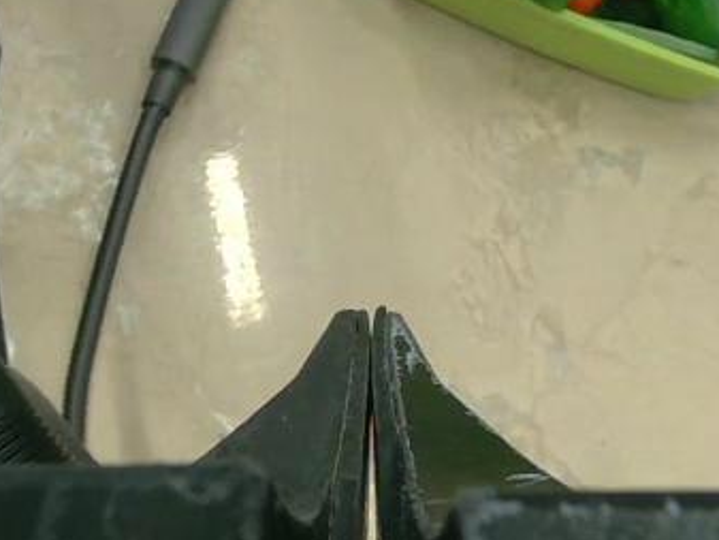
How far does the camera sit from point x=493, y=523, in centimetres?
It's 3.3 cm away.
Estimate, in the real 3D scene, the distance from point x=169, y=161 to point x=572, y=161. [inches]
Looks like 11.6 in.
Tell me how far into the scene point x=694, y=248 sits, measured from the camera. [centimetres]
The depth is 63.3 cm.
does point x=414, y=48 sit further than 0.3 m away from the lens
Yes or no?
Yes.
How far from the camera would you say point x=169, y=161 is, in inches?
That's 21.7 in.
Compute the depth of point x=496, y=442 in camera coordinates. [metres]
Close to 0.086 m.
